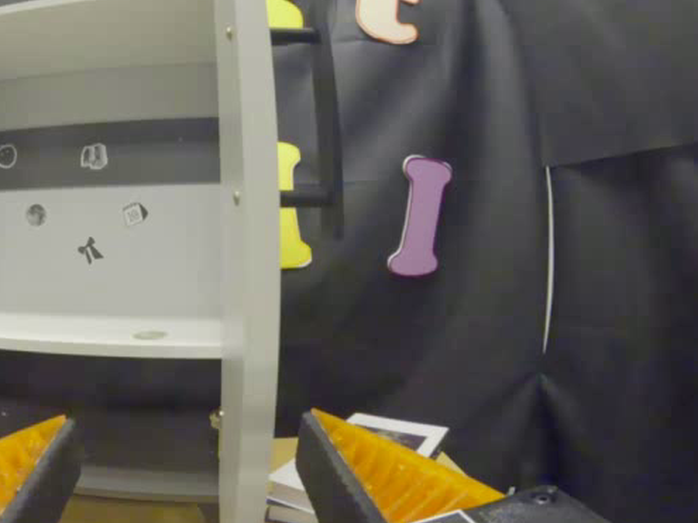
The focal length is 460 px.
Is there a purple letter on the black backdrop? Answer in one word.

Yes

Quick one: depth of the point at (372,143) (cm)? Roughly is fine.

I'd estimate 97 cm.

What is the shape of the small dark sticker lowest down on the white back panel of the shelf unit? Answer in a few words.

A ribbon bow

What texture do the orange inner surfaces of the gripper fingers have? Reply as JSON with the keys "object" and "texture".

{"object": "gripper fingers", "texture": "ridged"}

